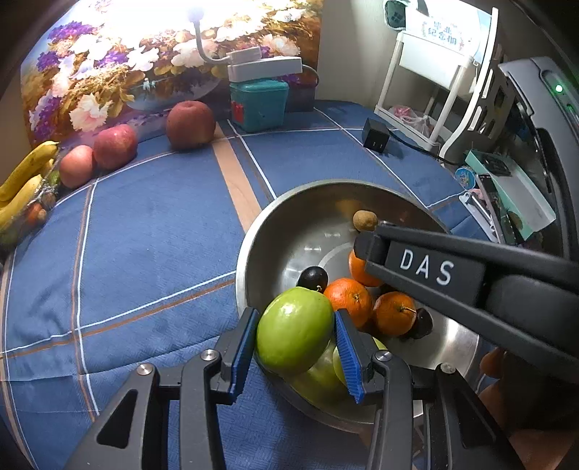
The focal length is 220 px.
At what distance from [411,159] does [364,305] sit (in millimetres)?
341

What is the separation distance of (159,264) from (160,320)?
53mm

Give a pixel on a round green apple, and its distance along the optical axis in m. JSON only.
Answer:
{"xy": [295, 331], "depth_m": 0.095}

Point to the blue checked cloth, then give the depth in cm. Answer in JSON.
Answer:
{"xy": [145, 253], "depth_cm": 17.7}

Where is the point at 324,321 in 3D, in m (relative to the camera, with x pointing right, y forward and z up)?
(0.015, 0.103, -0.032)

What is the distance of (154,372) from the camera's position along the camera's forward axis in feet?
0.199

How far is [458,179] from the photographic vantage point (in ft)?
1.191

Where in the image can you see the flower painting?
(109, 72)

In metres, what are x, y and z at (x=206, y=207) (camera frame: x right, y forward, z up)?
(-0.090, 0.215, 0.049)

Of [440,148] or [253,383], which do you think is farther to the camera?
[440,148]

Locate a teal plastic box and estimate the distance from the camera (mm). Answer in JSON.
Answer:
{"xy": [259, 105], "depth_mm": 277}

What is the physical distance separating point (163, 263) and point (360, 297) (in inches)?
6.57

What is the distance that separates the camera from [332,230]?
0.719 ft

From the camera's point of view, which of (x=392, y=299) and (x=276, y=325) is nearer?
(x=276, y=325)

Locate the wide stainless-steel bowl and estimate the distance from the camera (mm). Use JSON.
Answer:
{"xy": [253, 246], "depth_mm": 162}

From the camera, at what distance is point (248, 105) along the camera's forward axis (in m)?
0.273

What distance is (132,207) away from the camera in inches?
8.00

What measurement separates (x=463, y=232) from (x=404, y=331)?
0.224 m

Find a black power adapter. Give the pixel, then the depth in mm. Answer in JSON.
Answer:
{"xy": [375, 135], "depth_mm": 311}

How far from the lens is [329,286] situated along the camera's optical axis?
159mm

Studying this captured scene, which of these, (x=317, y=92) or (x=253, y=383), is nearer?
(x=253, y=383)

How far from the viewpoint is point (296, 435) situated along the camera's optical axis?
0.117m

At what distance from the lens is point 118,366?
11.8 centimetres
